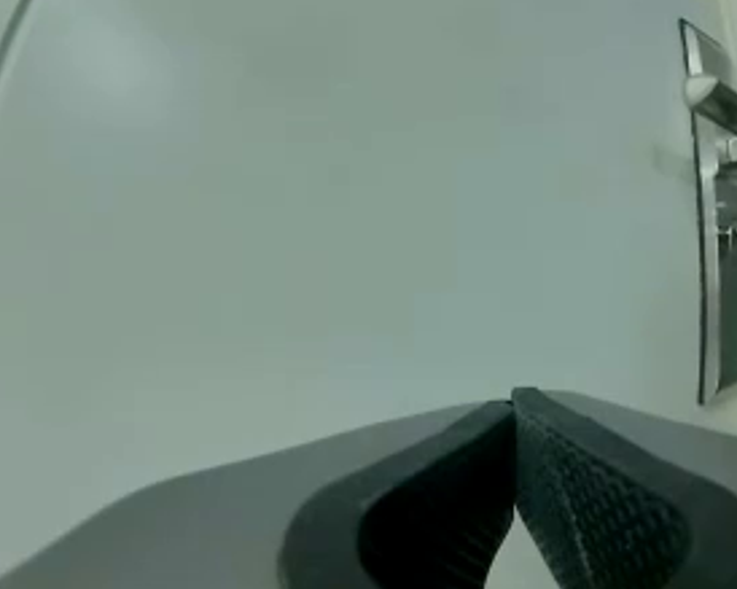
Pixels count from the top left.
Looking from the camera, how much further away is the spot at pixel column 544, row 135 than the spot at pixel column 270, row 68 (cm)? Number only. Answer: 3.1
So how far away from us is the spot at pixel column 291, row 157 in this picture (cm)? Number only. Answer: 17.6
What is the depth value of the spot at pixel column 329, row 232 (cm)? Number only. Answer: 18.1
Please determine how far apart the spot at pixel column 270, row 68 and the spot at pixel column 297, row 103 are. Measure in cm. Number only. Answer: 2.1
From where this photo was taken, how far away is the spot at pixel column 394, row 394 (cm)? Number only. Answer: 19.0
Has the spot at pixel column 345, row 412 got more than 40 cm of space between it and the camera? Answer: no
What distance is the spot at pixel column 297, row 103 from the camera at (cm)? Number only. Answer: 17.5
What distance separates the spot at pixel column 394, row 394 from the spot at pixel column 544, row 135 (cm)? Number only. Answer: 16.1
